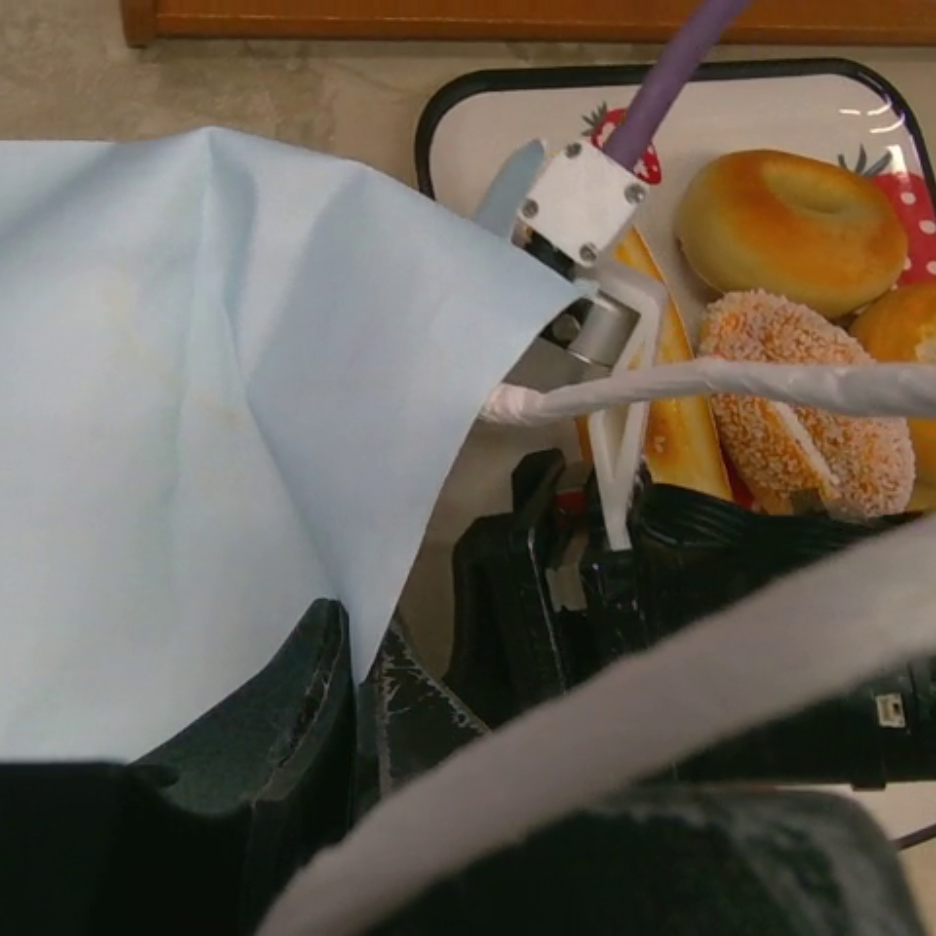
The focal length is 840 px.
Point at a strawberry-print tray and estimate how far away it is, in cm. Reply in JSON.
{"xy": [819, 108], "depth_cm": 40.9}
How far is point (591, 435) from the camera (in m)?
0.175
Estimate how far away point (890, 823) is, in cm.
35.2
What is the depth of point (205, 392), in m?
0.234
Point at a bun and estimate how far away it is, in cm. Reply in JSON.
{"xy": [790, 229], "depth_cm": 33.3}
